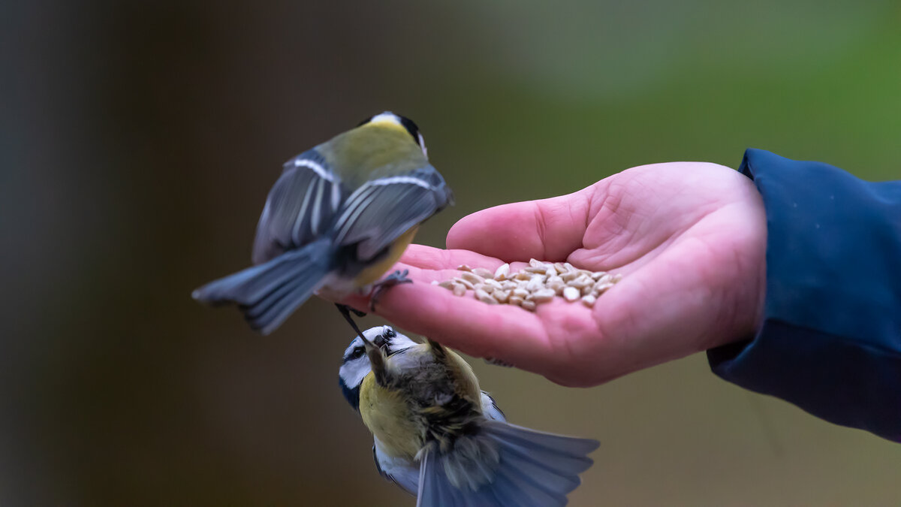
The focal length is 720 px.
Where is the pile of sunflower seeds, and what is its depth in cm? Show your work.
Position in the image: (531, 284)
Edge pixels: (433, 284), (621, 277)
Size in pixels = √((621 − 433)² + (284 − 277)²) = 188 px
Real size ≈ 7.0 cm
Distance = focal length × real size ÷ size in pixels = 720 × 7.0 ÷ 188 = 26.8 cm
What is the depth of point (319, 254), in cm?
20.3
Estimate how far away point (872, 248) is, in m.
0.235
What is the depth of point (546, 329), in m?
0.231
